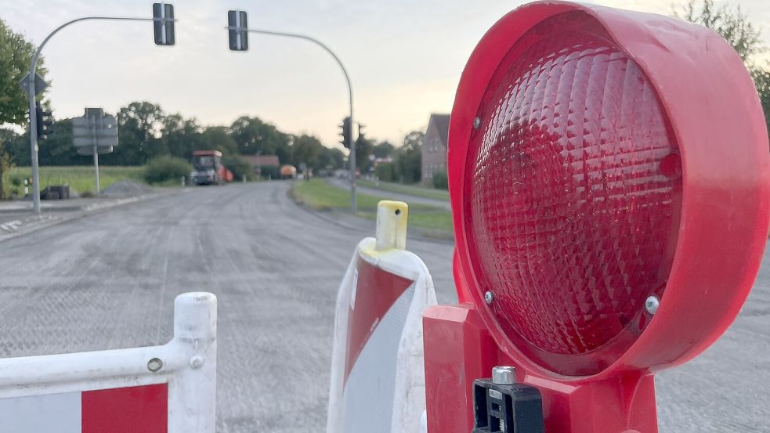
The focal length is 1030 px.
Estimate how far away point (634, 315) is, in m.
0.523
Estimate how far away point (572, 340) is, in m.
0.533
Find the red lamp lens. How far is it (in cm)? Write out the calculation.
Pixel: (570, 195)
Endpoints: (570, 13), (573, 373)
Apparent size = √((573 − 570)² + (373 − 13)²) = 360 px
True size ≈ 18.5 cm
Depth = focal length × true size / apparent size = 1030 × 18.5 / 360 = 52.9 cm
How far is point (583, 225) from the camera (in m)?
0.526
